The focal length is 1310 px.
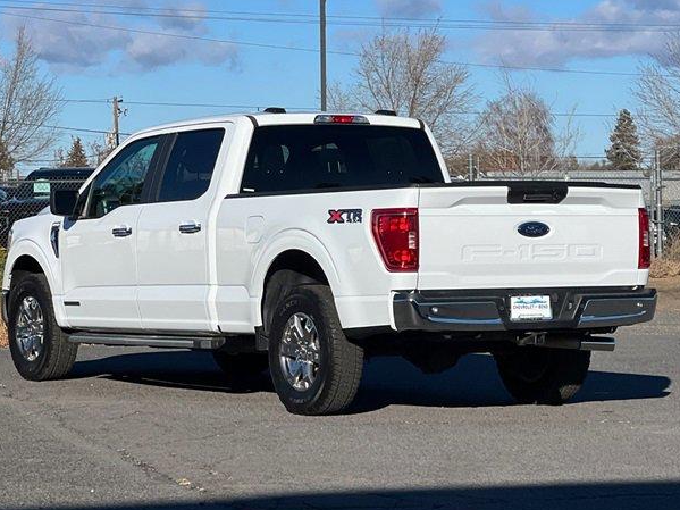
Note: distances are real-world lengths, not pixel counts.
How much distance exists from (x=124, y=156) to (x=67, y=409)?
7.50 feet

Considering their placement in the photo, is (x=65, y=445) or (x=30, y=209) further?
(x=30, y=209)

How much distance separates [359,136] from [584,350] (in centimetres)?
243

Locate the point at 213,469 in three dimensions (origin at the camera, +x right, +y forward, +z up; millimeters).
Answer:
(-687, 7127, -1169)

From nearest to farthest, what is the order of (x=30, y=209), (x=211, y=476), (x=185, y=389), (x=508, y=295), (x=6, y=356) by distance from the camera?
(x=211, y=476) → (x=508, y=295) → (x=185, y=389) → (x=6, y=356) → (x=30, y=209)

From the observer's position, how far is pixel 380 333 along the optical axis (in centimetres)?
828

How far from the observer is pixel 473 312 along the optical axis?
8.12 metres

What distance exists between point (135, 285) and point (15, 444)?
2.32 metres

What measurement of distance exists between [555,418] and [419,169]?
248 cm

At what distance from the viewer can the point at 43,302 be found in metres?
10.9

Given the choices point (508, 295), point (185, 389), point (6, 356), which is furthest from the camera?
point (6, 356)

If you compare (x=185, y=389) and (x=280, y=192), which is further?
(x=185, y=389)

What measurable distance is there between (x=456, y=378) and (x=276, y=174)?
105 inches

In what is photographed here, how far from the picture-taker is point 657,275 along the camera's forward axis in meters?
21.7

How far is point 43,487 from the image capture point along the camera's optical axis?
6737 mm

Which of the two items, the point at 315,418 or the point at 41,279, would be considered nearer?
the point at 315,418

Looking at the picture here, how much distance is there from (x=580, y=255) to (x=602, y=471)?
1.92m

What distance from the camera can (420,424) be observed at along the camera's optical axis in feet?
28.1

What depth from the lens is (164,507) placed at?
6.29 m

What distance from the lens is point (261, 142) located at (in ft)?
31.8

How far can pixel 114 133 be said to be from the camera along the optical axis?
54.2 metres

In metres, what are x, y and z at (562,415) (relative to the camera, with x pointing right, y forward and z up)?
(1.54, 9.06, -1.11)

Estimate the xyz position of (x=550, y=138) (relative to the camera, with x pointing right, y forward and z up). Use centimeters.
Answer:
(587, 3656, 327)
